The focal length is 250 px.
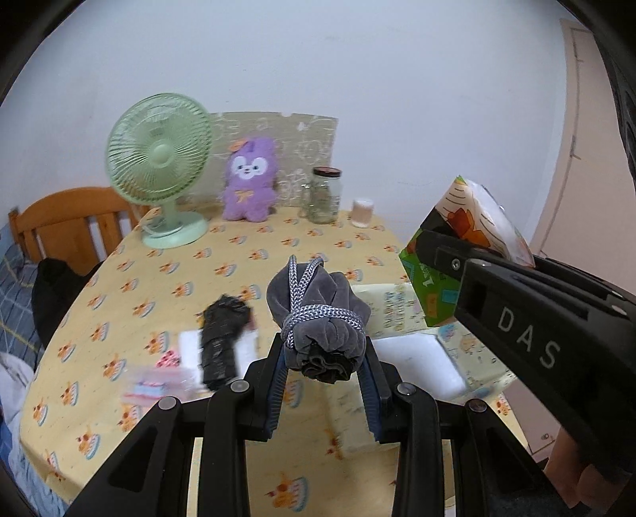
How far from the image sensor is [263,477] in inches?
6.59

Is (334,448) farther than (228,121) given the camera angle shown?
No

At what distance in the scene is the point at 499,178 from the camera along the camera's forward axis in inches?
28.23

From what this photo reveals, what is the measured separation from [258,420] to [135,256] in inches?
20.65

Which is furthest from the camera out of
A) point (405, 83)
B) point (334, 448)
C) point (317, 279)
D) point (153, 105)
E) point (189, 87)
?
point (405, 83)

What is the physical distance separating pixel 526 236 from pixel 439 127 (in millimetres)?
785

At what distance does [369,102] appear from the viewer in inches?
21.44

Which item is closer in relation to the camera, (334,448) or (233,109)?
(334,448)

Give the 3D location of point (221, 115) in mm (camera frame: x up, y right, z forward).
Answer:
(432, -265, 509)

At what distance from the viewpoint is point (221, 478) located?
3.9 cm

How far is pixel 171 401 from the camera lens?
0.063 m

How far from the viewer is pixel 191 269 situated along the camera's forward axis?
407 mm

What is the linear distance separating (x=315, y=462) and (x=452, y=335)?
0.236 meters

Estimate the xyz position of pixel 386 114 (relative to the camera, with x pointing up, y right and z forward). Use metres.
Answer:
(0.469, 0.190, 0.571)

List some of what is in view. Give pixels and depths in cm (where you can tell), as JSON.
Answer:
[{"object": "purple plush bunny", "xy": [251, 187], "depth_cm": 55.0}, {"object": "glass jar", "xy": [324, 195]}, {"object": "green desk fan", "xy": [159, 159], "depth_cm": 31.7}, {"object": "worktop", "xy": [167, 263], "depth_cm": 41.2}, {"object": "grey velvet drawstring pouch", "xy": [318, 318], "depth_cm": 9.5}, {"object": "crumpled black bag", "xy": [221, 340], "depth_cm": 21.4}]

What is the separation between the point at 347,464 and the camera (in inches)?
7.39

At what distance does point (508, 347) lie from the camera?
0.040 meters

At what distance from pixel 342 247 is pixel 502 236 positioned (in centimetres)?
45.9
